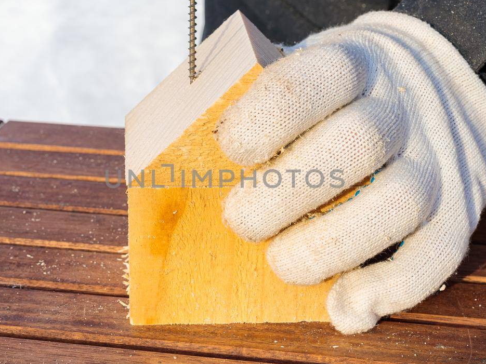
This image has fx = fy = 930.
In camera coordinates, the pale wooden block has a depth of 16.8 in.
The distance between the lens and the white knitted glove is 15.5 in.
The straight-line distance between the pale wooden block at (189, 214) and the white knitted glove at (359, 137) is 3.4 in.
The point at (65, 255) lies at roughly 19.2 in from the camera.
The point at (434, 138) lies at a distance from the point at (448, 74) of about 1.7 in.
